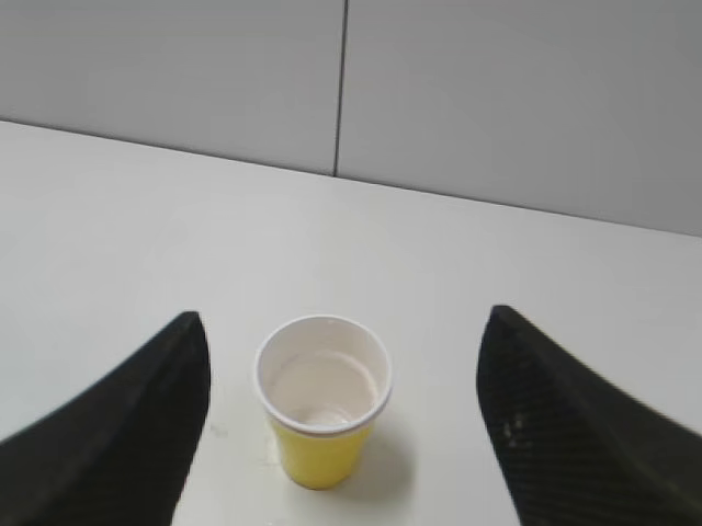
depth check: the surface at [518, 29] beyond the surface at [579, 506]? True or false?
true
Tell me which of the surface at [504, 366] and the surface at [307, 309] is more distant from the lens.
the surface at [307, 309]
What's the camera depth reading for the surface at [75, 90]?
21.6 inches
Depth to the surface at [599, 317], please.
16.8 inches
